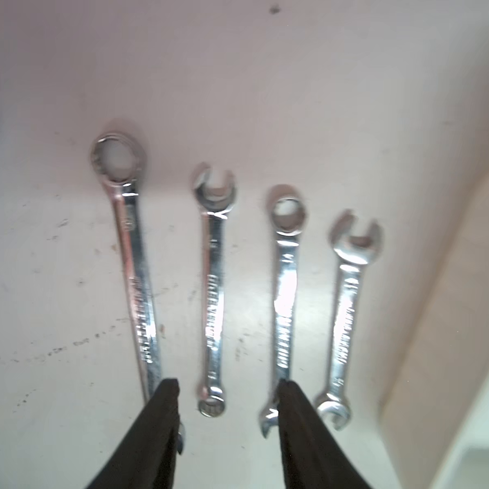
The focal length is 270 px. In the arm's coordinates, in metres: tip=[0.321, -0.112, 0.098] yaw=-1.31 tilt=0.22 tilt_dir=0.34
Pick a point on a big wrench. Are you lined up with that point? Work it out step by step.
Big wrench: pixel (288, 230)
Spot straight below the gripper: (228, 286)
Error right in the image: about 0.038 m
Error up in the image: about 0.037 m
Image right, in the arm's axes = (cos(yaw), sin(yaw)) = (cos(-1.31), sin(-1.31)) = (0.258, -0.966)
Image up, in the arm's axes = (-sin(yaw), cos(yaw)) = (0.966, 0.258)
Move = error right * image right + error up * image up = 0.038 * (0.258, -0.966) + 0.037 * (0.966, 0.258) = (0.046, -0.027) m
Target = tip + move = (0.321, -0.112) + (0.046, -0.027) = (0.367, -0.139) m
Distance to move = sqrt(0.046^2 + (-0.027)^2) = 0.053 m
Lined up (within 0.02 m)? 0.053 >= 0.02, so no
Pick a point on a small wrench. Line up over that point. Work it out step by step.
Small wrench: pixel (355, 249)
Spot straight below the gripper: (228, 286)
Error right in the image: about 0.081 m
Error up in the image: about 0.025 m
Image right, in the arm's axes = (cos(yaw), sin(yaw)) = (cos(-1.31), sin(-1.31)) = (0.258, -0.966)
Image up, in the arm's axes = (-sin(yaw), cos(yaw)) = (0.966, 0.258)
Move = error right * image right + error up * image up = 0.081 * (0.258, -0.966) + 0.025 * (0.966, 0.258) = (0.045, -0.072) m
Target = tip + move = (0.321, -0.112) + (0.045, -0.072) = (0.366, -0.184) m
Distance to move = sqrt(0.045^2 + (-0.072)^2) = 0.085 m
Lined up to begin with (within 0.02 m)? 0.085 >= 0.02, so no
